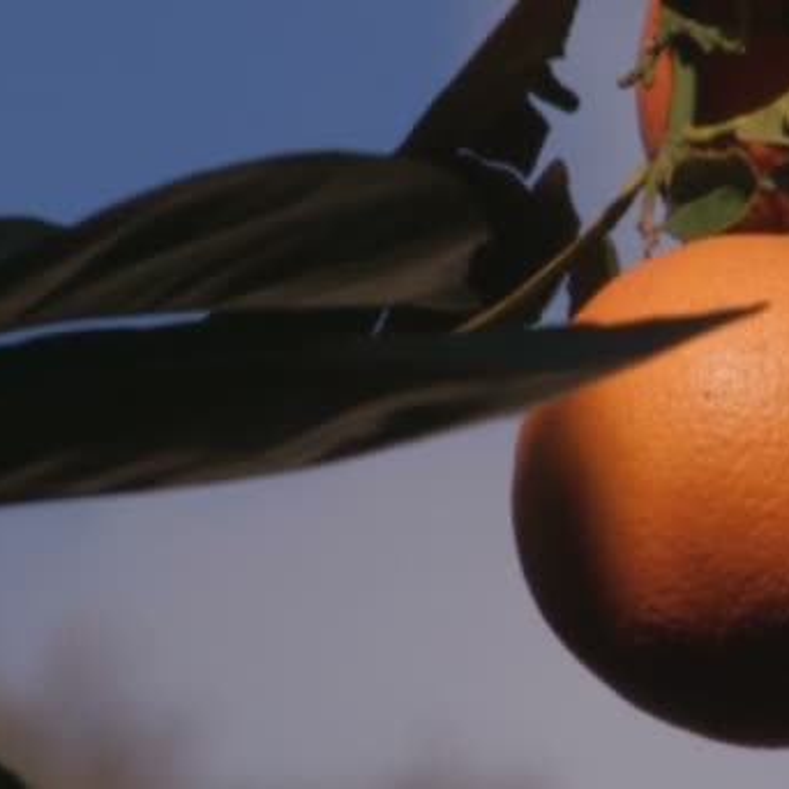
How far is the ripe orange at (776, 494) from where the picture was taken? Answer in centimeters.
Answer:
The ripe orange at (776, 494) appears at a camera distance of 58.3cm.
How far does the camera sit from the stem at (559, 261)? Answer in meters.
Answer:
In camera coordinates, the stem at (559, 261) has a depth of 0.601m.
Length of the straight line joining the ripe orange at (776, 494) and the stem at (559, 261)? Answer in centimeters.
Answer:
The estimated distance from the stem at (559, 261) to the ripe orange at (776, 494) is 4.9cm.
